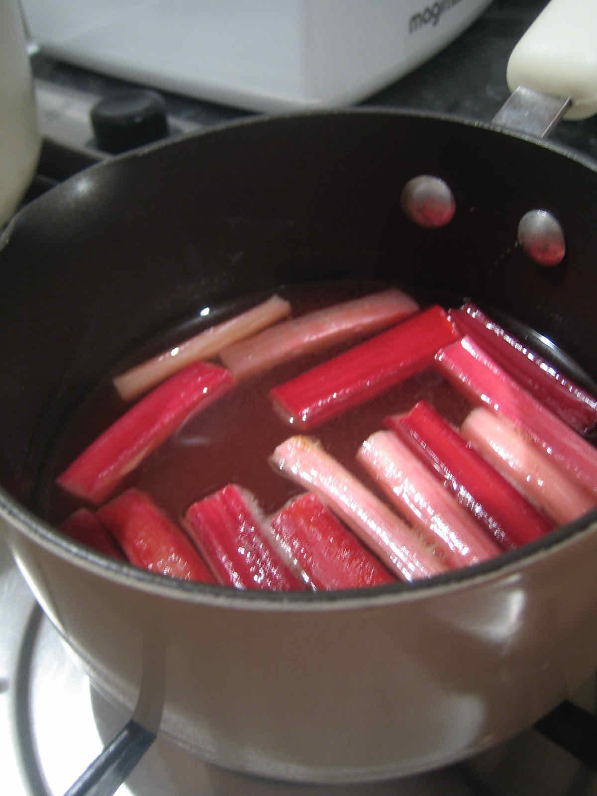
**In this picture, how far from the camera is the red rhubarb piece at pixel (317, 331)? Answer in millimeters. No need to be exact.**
Around 350 mm.

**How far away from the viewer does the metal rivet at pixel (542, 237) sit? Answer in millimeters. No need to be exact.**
Around 327 mm.

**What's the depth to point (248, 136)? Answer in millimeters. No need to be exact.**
Around 325 mm.

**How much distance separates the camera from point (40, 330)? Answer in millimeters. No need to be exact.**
Around 317 mm.

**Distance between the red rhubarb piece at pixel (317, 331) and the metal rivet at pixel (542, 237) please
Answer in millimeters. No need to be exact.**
Around 69 mm.

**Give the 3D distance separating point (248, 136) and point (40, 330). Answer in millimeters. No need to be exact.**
Around 76 mm.

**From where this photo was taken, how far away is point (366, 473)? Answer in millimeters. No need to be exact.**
Around 315 mm.

